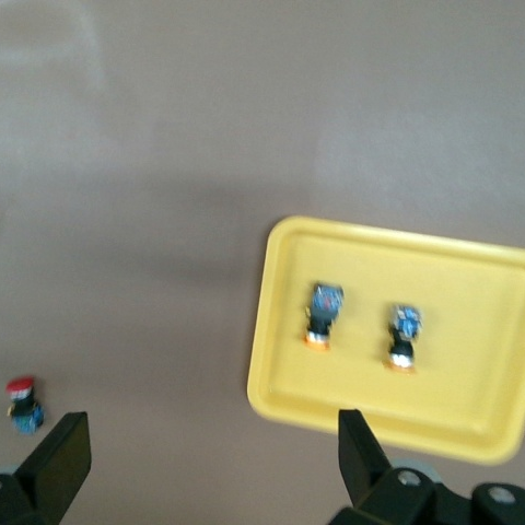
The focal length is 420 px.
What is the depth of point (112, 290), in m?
0.59
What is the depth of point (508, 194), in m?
0.48
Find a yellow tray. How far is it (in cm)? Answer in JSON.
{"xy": [488, 300], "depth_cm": 50.5}
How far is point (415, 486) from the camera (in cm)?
10.0
